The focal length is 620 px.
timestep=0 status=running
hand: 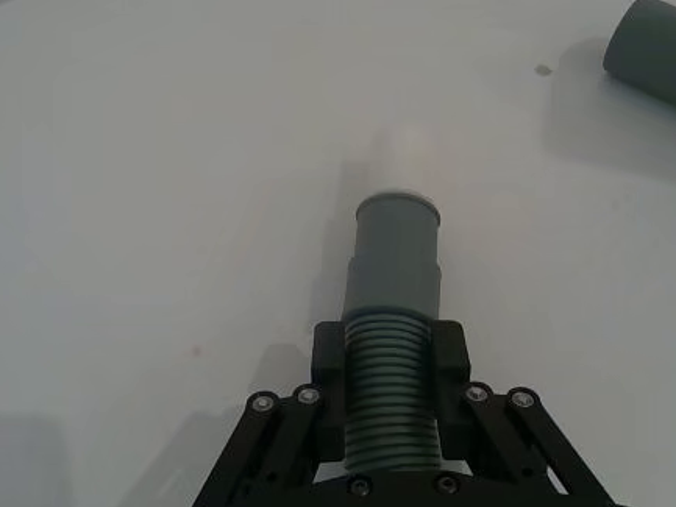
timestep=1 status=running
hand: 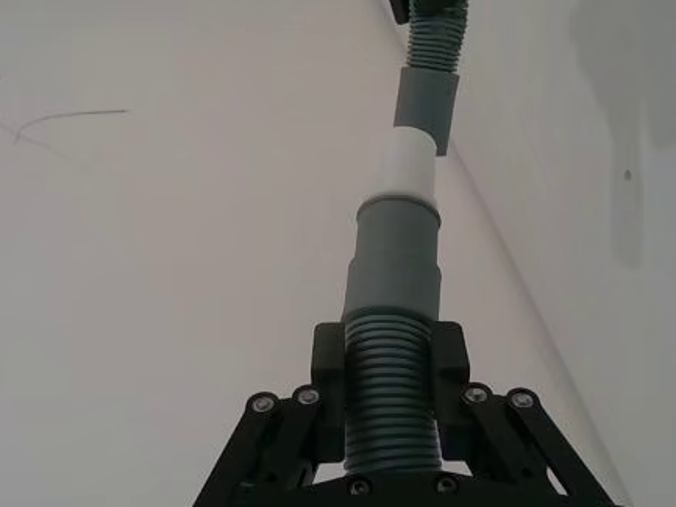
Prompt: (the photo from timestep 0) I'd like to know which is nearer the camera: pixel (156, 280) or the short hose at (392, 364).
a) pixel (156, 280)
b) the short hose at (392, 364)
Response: b

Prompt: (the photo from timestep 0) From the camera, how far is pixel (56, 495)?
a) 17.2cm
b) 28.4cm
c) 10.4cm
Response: a

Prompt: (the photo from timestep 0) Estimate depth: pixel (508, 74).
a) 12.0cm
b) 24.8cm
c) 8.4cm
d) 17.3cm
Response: b

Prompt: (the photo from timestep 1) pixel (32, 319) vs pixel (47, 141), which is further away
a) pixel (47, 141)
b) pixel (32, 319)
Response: a

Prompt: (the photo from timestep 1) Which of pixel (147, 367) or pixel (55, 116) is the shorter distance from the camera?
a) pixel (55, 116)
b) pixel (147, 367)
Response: b

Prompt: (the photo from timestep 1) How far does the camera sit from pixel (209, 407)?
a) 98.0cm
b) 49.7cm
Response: b

